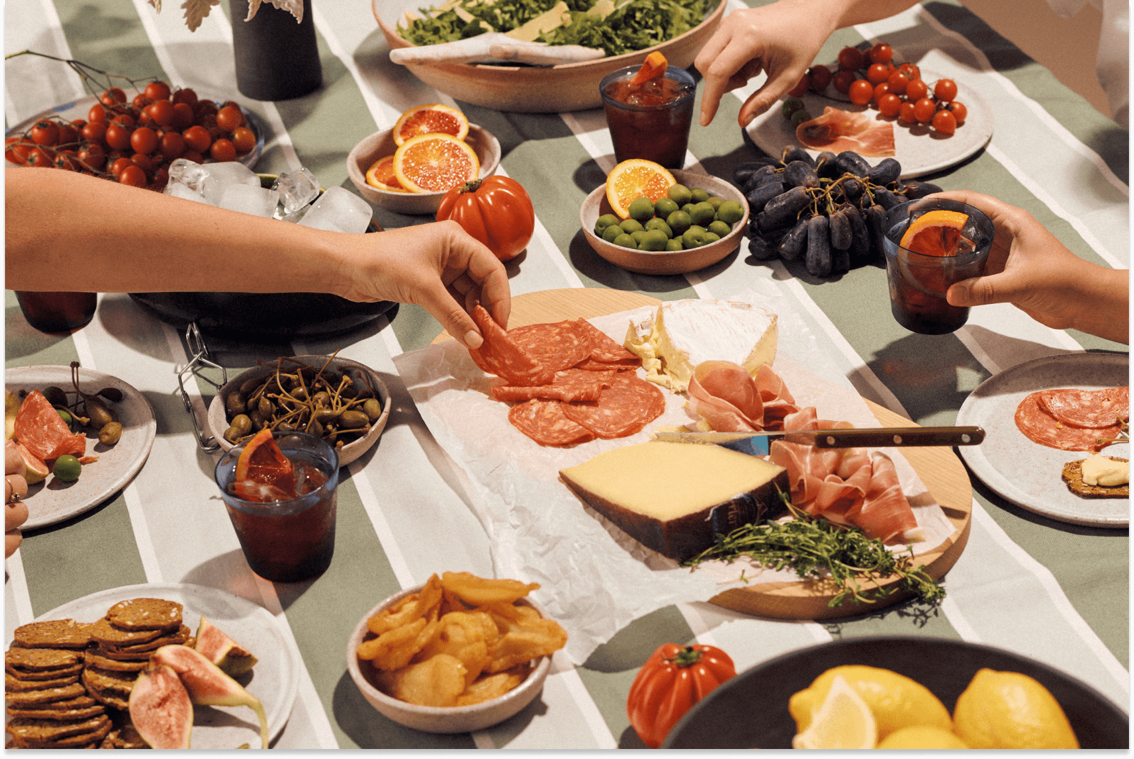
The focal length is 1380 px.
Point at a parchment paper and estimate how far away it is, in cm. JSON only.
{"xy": [575, 532], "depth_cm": 95.0}
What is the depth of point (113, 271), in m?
0.989
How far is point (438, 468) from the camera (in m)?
1.036
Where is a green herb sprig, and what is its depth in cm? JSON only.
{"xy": [825, 557], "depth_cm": 90.1}
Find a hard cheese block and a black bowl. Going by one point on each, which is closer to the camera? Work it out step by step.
Hard cheese block: pixel (679, 493), depth ≈ 93.6 cm
Black bowl: pixel (910, 657), depth ≈ 75.1 cm
Depths: 75.1 < 93.6
Closer to the camera: black bowl
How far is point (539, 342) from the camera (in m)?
1.108
